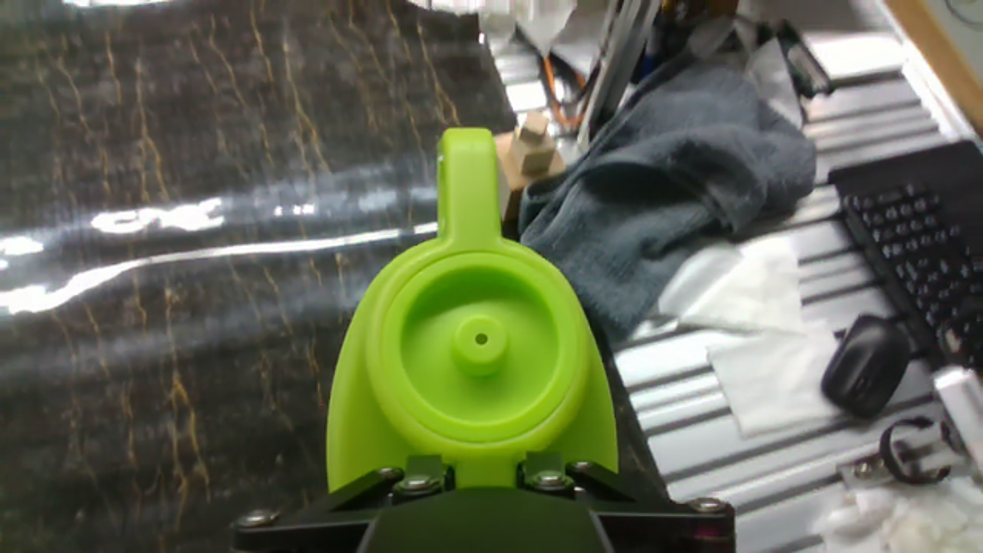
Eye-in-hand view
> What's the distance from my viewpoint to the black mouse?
0.625 meters.
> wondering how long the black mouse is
0.094 meters.
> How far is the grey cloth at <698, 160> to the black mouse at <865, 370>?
0.241 meters.
